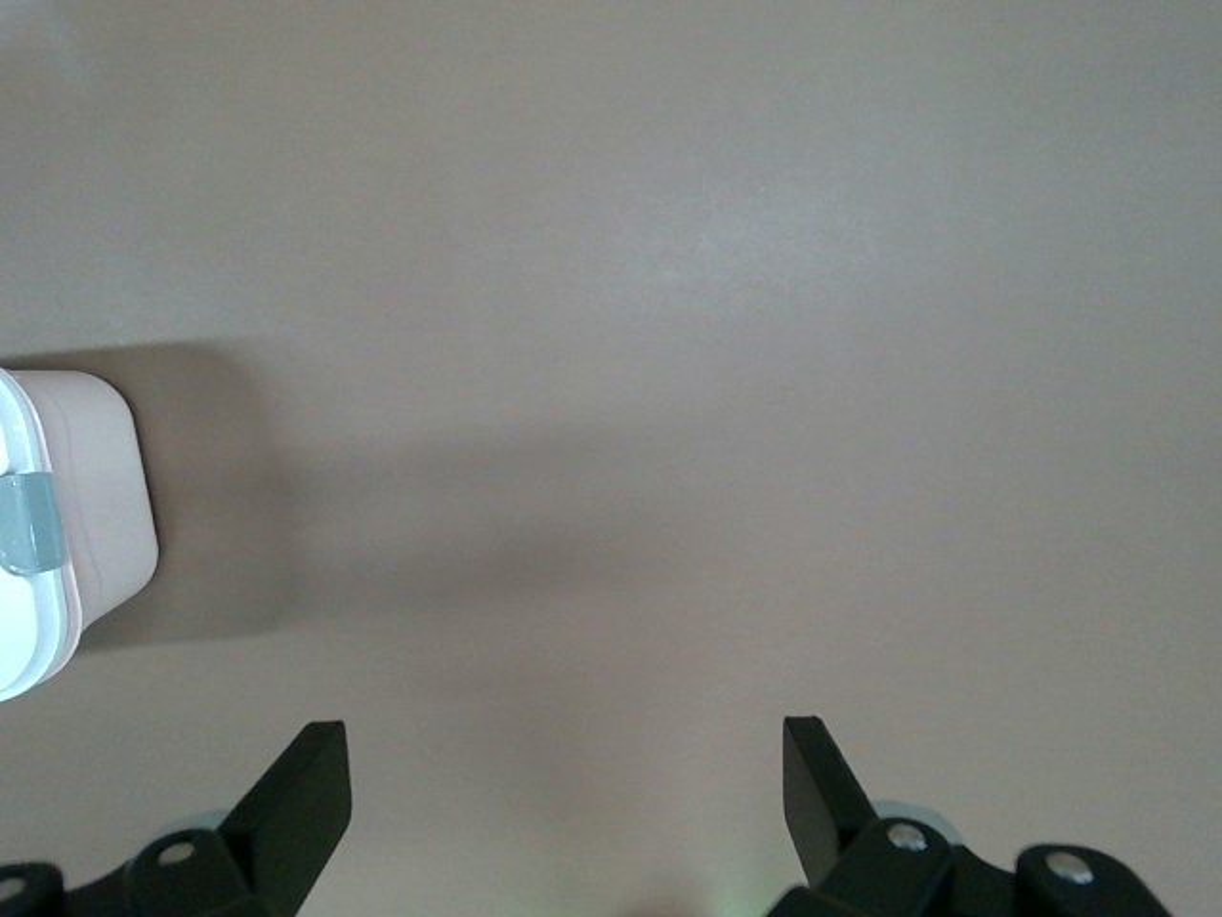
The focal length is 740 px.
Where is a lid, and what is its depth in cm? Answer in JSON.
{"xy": [31, 526], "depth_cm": 47.8}
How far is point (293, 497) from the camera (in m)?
0.63
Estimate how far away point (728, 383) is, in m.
0.60
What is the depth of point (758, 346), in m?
0.59
